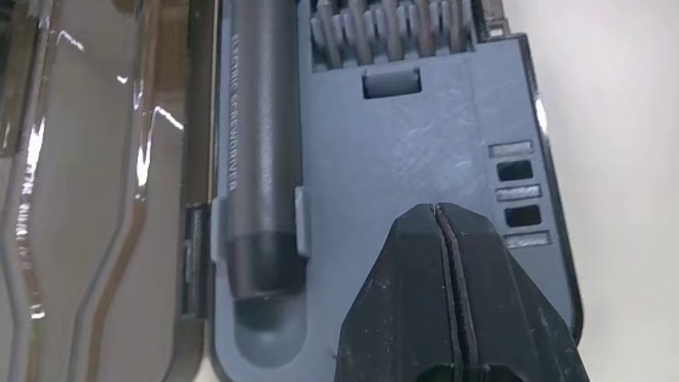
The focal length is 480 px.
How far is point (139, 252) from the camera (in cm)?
12.6
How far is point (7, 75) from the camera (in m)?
0.146
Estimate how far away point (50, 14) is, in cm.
15.1
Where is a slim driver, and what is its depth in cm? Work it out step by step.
Position in the image: (261, 120)
Edge pixels: (230, 95), (297, 94)
Size in the image = √((297 - 230)² + (95 - 94)²) = 67 px
Actual size ≈ 1.6 cm
Depth = focal length · actual size / size in the image = 480 · 1.6 / 67 = 11.5 cm
